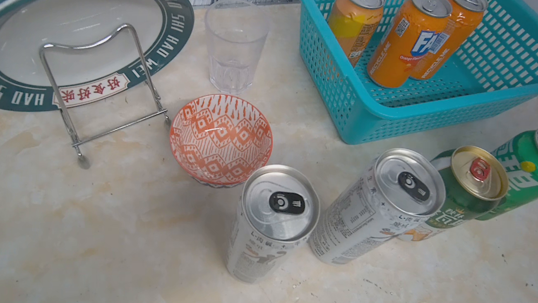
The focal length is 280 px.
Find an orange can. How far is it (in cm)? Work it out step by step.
Location: (424, 12)
Opposite edges: (389, 26), (427, 51)
Span in the image = √((427 - 389)² + (51 - 26)²) = 45 px
Physical span ≈ 5.9 cm
Distance from the camera = focal length · physical span / span in the image = 280 · 5.9 / 45 = 36.7 cm
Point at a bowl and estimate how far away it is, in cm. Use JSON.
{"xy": [220, 134], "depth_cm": 35.8}
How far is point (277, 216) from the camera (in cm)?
18.2
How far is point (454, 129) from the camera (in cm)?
42.9
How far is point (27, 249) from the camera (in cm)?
28.6
